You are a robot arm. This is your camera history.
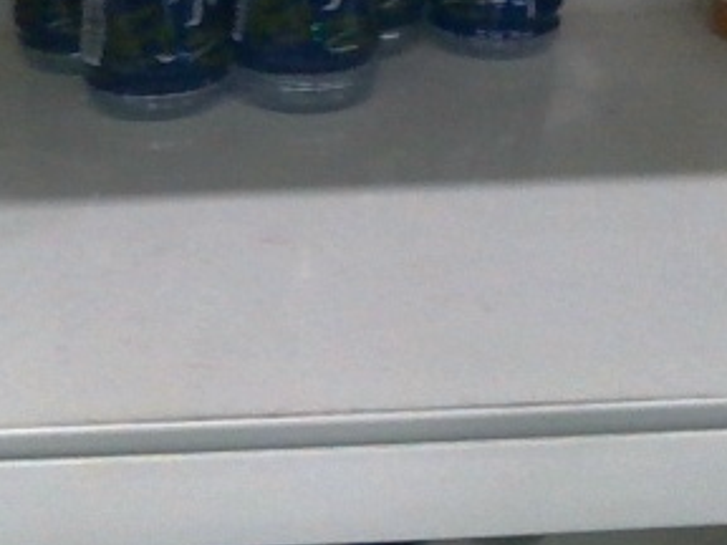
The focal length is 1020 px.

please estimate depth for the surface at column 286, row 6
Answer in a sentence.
In camera coordinates, the surface at column 286, row 6 has a depth of 436 mm.

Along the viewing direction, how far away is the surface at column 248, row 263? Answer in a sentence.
The surface at column 248, row 263 lies at roughly 353 mm from the camera.

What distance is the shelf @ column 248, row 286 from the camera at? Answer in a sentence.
The distance from the camera to the shelf @ column 248, row 286 is 342 mm.

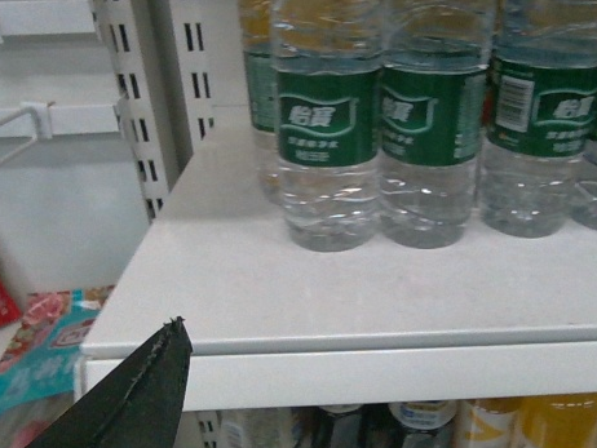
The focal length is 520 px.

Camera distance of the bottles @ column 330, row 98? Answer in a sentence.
The camera is separated from the bottles @ column 330, row 98 by 288 mm.

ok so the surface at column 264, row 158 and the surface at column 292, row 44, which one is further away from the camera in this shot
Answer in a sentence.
Measured from the camera, the farther of the surface at column 264, row 158 and the surface at column 292, row 44 is the surface at column 264, row 158.

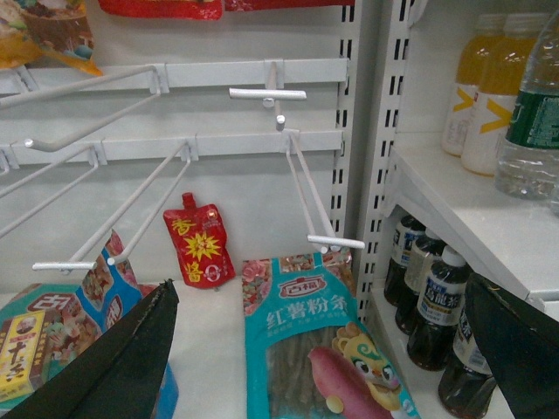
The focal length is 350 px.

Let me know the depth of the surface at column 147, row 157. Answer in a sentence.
From the viewpoint of this photo, the surface at column 147, row 157 is 504 mm away.

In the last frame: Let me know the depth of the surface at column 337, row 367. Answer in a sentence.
The distance between the lens and the surface at column 337, row 367 is 436 mm.

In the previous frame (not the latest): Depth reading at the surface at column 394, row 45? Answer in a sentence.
The surface at column 394, row 45 lies at roughly 284 mm from the camera.

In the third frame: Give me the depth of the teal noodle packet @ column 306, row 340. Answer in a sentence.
The camera's distance to the teal noodle packet @ column 306, row 340 comes out to 478 mm.

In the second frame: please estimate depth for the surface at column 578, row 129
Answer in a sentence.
The camera is separated from the surface at column 578, row 129 by 298 mm.

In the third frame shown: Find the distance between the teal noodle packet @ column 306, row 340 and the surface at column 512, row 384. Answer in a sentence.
The real-world distance between the teal noodle packet @ column 306, row 340 and the surface at column 512, row 384 is approximately 415 mm.

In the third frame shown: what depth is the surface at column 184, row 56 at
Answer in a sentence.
Seen from the camera, the surface at column 184, row 56 lies at a depth of 456 mm.

